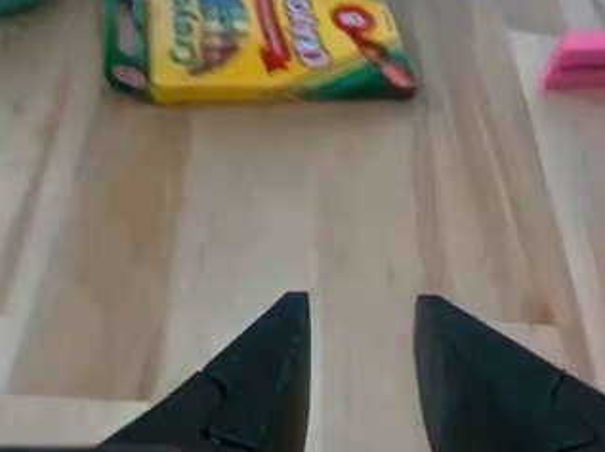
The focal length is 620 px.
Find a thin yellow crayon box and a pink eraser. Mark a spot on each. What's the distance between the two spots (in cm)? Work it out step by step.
Thin yellow crayon box: at (229, 29), depth: about 26.0 cm
Pink eraser: at (602, 58), depth: about 27.9 cm
Gap across the image: about 16.7 cm
Depth gap = 27.9 - 26.0 = 1.9 cm
Distance = sqrt(gap across the image^2 + depth gap^2) = sqrt(16.7^2 + 1.9^2) = 16.8 cm
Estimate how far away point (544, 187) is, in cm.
25.6
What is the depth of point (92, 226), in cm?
21.0
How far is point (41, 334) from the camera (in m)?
0.186
